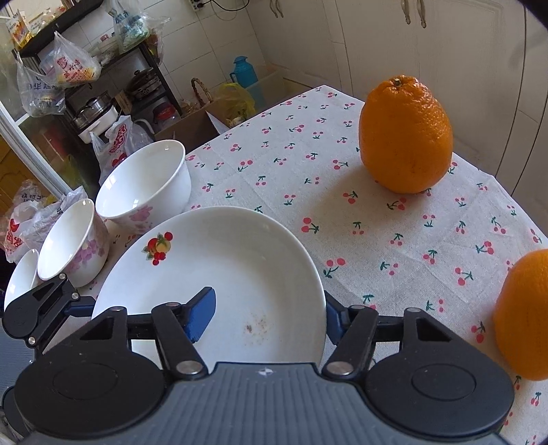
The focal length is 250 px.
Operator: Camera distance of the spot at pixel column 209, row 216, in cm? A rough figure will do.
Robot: about 20 centimeters
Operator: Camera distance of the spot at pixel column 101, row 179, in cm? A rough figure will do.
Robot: about 112 centimeters
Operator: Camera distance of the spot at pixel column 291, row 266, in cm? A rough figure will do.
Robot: about 15 centimeters
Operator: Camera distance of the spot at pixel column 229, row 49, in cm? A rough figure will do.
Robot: about 136 centimeters
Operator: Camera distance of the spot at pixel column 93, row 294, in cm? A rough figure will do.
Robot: about 23 centimeters
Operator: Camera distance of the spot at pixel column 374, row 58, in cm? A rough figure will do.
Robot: about 76 centimeters
